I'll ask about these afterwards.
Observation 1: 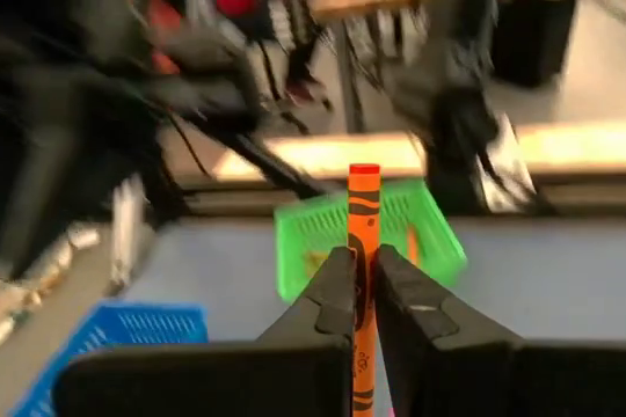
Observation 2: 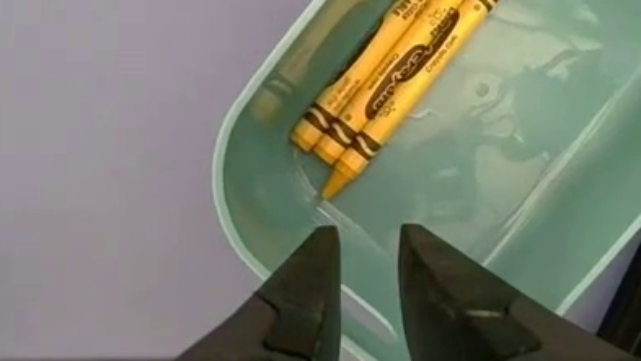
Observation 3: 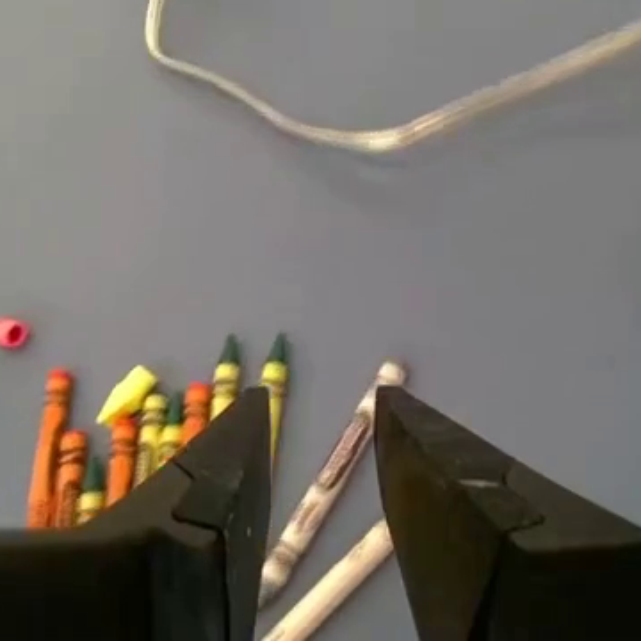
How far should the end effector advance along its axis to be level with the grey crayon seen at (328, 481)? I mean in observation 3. Around 2.3 inches
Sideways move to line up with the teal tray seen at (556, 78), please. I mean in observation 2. Right: 2.6 inches
